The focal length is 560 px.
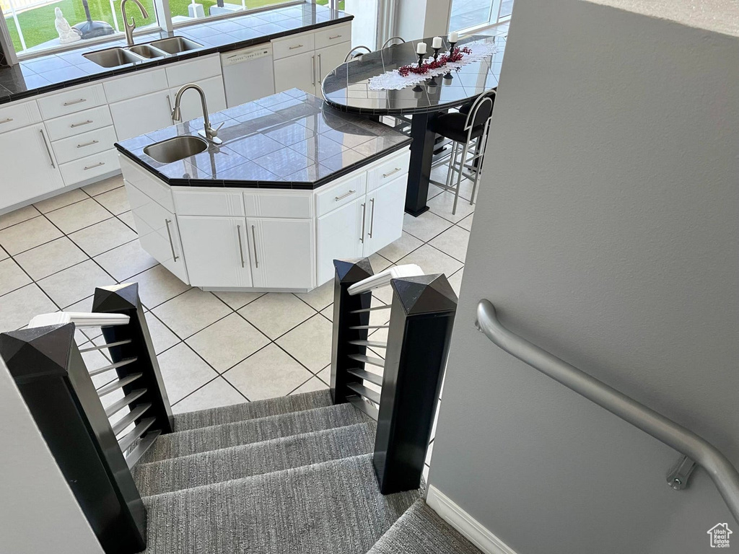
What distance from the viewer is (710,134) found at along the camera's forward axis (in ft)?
2.59

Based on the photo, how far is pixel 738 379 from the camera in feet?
2.95

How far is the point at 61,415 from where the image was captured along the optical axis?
1.34 m

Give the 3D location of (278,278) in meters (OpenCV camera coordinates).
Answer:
(-0.57, 0.01, 3.54)

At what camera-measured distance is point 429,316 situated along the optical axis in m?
1.56

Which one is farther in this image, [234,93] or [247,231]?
[234,93]

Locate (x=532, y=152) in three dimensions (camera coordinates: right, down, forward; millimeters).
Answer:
(291, -222, 1009)

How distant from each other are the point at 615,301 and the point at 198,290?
310cm

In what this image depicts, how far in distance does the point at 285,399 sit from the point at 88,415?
1.44 metres

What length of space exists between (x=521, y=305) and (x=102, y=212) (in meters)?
4.01

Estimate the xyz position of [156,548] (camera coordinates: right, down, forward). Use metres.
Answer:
(-0.66, 0.84, 1.74)

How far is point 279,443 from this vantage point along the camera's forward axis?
2.27 metres

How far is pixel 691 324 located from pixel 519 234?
335 mm

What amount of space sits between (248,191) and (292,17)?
3105 mm

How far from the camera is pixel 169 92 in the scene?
181 inches

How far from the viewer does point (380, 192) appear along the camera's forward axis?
365 centimetres

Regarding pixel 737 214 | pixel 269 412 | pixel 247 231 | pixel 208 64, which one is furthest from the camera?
pixel 208 64

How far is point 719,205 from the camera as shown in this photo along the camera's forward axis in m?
0.82

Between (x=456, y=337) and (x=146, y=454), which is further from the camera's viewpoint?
(x=146, y=454)

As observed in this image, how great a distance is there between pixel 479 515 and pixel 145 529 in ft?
3.41

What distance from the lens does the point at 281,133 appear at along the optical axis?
357 cm

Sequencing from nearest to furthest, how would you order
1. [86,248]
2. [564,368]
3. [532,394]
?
[564,368], [532,394], [86,248]

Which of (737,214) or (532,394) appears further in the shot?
(532,394)
